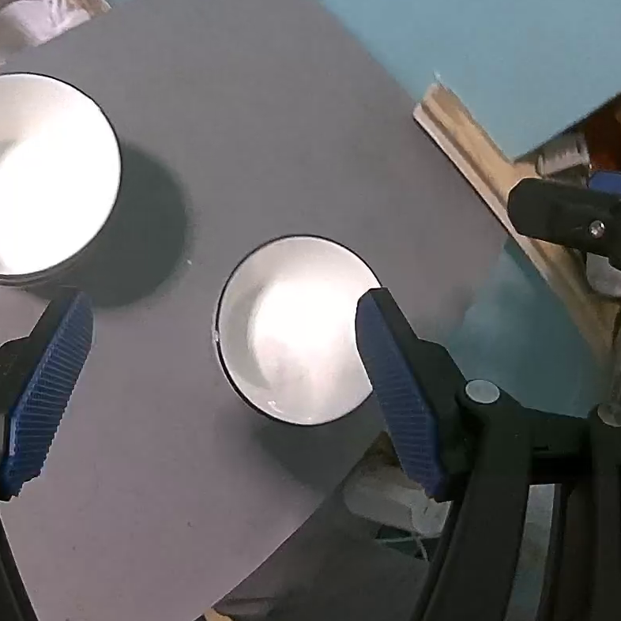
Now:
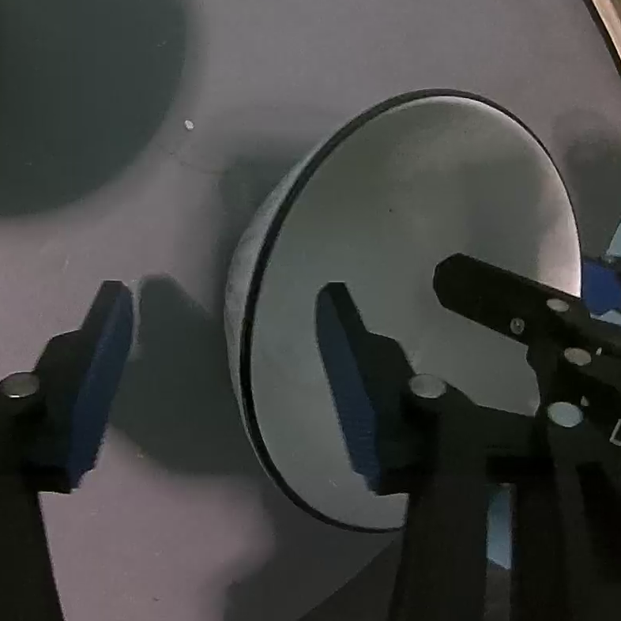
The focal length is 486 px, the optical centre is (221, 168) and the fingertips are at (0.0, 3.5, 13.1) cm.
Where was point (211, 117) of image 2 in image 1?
[201, 257]
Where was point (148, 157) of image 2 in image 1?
[170, 281]
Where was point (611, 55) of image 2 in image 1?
[456, 180]
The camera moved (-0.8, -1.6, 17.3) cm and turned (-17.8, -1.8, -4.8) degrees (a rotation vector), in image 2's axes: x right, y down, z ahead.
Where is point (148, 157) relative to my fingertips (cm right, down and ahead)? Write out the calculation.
Same point in image 1: (170, 281)
Lens distortion: too large to triangulate
Estimated depth ≈ 11.9 cm
Right of the camera = (x - centre x) * depth / focal length = (148 - 221) * 11.9 / 486 = -1.8 cm
Down from the camera = (y - centre y) * depth / focal length = (157 - 168) * 11.9 / 486 = -0.3 cm
Offset = (right, down, depth) - fingertips = (-1.8, -0.3, 11.9) - (0.0, 3.5, 13.1) = (-1.8, -3.8, -1.2) cm
Is that point where the fingertips would close? no
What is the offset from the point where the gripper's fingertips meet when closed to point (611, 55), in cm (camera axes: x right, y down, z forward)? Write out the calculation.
Same point in image 1: (456, 180)
Lens distortion: too large to triangulate
Estimated depth ≈ 20.1 cm
Right of the camera ≈ 21.9 cm
Down from the camera ≈ -6.3 cm
Offset = (right, down, depth) - fingertips = (21.9, -6.3, 20.1) - (0.0, 3.5, 13.1) = (21.9, -9.8, 7.0) cm
Is that point where the fingertips would close? no
